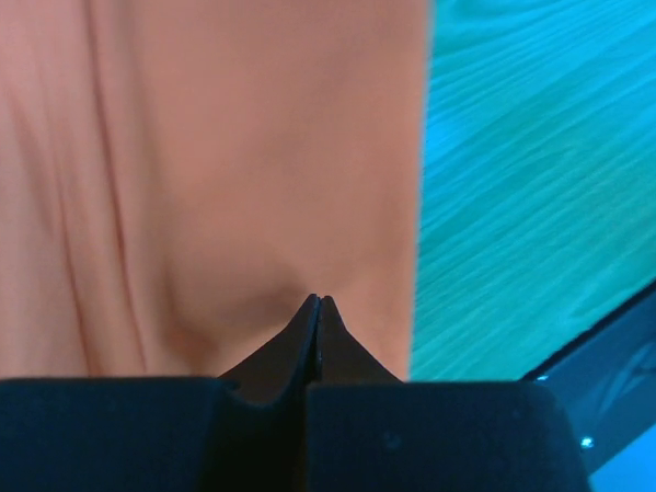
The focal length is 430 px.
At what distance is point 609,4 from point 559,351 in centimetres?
17.2

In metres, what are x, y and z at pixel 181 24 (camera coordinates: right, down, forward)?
(-0.041, -0.062, 0.121)

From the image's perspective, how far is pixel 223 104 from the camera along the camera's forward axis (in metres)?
0.133

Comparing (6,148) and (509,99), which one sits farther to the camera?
(509,99)

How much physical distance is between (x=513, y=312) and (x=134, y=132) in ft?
0.610

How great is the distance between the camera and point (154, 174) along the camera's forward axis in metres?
0.134

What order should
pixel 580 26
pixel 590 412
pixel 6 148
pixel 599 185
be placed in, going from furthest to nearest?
pixel 590 412 → pixel 599 185 → pixel 580 26 → pixel 6 148

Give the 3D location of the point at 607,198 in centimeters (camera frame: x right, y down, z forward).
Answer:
(13.8, -2.3, 20.8)

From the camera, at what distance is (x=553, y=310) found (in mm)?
224

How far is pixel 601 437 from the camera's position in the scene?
0.285m

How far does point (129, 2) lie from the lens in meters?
0.115

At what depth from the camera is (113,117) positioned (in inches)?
4.89

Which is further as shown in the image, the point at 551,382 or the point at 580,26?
the point at 551,382

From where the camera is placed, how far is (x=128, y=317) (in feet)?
0.484

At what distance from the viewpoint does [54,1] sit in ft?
0.361

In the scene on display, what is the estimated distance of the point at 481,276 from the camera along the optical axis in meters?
0.197

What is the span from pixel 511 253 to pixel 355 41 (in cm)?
12.0

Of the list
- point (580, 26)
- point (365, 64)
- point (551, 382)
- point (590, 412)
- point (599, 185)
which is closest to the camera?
point (365, 64)

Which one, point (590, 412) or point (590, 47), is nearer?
point (590, 47)

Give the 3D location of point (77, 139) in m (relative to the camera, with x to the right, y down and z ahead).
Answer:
(-0.072, -0.030, 0.123)

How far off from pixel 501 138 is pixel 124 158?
0.140 m

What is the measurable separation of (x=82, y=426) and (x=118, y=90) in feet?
0.376

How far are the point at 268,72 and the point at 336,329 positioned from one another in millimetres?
82
